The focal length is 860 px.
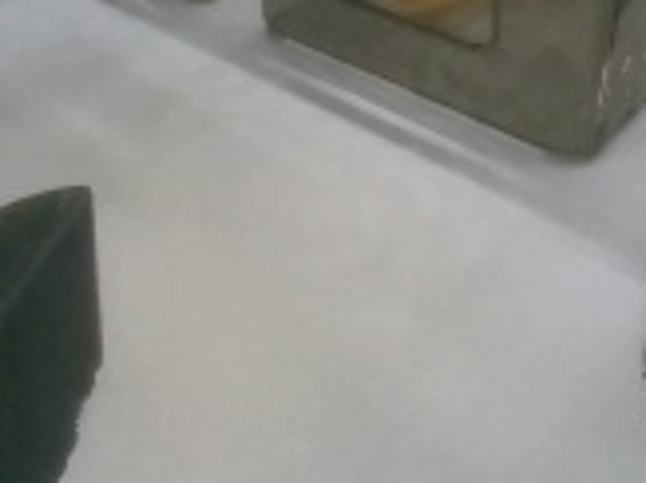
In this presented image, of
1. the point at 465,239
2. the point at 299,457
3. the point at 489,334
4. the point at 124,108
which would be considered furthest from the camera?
the point at 124,108

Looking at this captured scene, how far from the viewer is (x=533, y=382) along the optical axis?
8.84 inches

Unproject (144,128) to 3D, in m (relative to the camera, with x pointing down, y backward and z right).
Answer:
(-0.042, -0.315, -0.066)

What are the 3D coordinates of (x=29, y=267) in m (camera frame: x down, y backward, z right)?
(0.002, -0.079, -0.027)

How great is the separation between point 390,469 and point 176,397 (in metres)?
0.060

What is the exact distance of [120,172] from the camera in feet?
0.981

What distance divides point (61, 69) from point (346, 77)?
0.120 m

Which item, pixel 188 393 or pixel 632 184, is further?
pixel 632 184

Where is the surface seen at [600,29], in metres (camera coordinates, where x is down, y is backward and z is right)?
(-0.060, -0.243, 0.079)

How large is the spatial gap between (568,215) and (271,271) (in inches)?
3.61

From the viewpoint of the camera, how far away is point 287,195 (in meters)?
0.282

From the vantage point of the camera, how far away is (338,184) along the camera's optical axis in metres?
0.284

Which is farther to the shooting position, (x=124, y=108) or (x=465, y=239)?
(x=124, y=108)

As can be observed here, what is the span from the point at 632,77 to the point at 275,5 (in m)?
0.140

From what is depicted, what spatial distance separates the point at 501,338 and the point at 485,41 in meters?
0.102

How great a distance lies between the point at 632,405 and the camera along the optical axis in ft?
0.713

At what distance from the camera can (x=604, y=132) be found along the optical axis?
0.905 feet

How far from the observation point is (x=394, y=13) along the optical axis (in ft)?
0.971

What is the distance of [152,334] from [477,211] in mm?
105

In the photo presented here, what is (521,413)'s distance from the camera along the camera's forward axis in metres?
0.219

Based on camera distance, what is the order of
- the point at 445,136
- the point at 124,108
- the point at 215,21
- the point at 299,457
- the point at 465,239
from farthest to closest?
the point at 215,21 > the point at 124,108 > the point at 445,136 > the point at 465,239 > the point at 299,457

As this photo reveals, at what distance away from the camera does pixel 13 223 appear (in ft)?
0.286

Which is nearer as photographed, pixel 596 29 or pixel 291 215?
pixel 596 29
